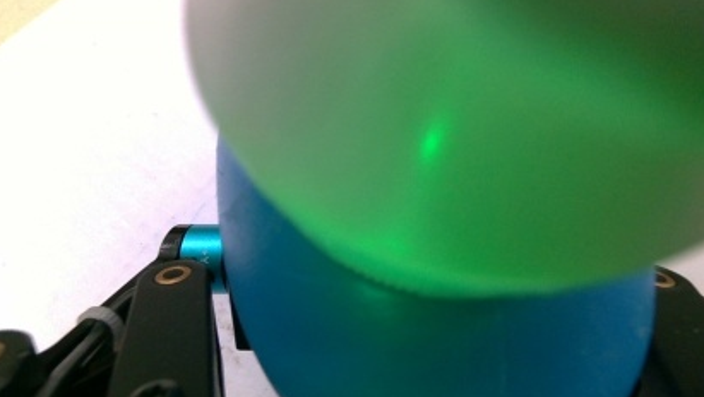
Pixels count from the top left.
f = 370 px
Does point (40, 69) sit beyond the 160 millimeters mark from the camera? Yes or no? Yes.
distance camera point (112, 149)
Tell me briefly. Close to 227 millimeters.
Please tell me the depth of point (105, 271) as seen from the camera. Tell me briefly. Looks like 201 millimeters.
Need to know how much deeper point (192, 165) is than point (143, 308). Tell me briefly. About 155 millimeters further away.
